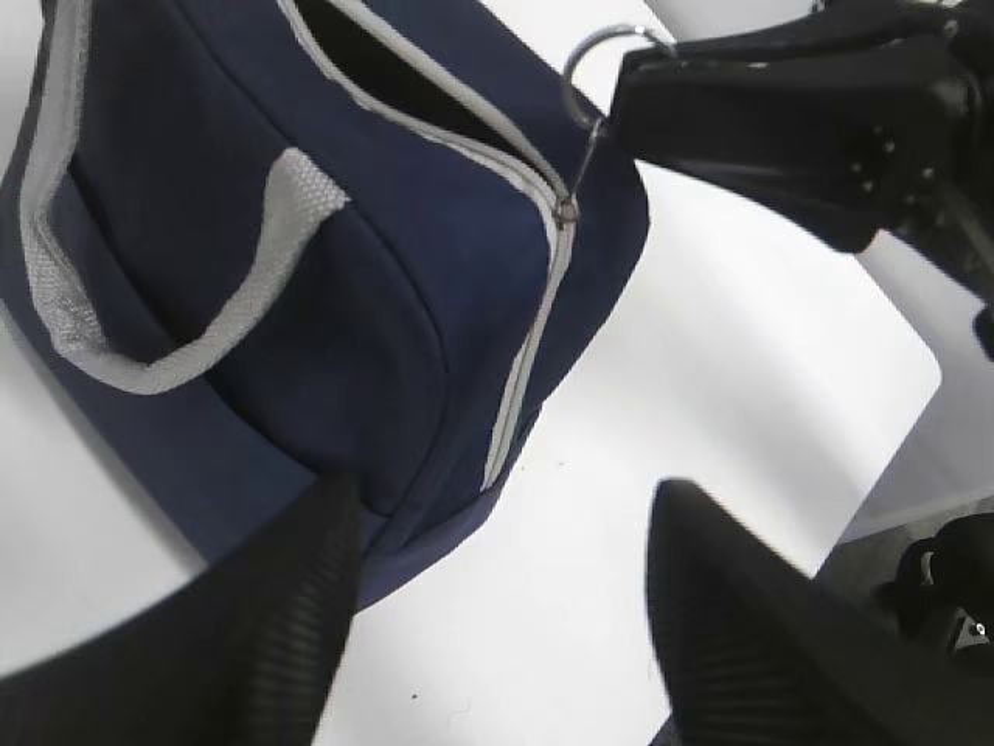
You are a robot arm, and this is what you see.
Which lateral direction should the end effector move to line up with the bag at (298, 249)?
=> Left
The zipper at (536, 179) is the destination. Which way should the bag at (298, 249) be pushed: left or right?
=> Right
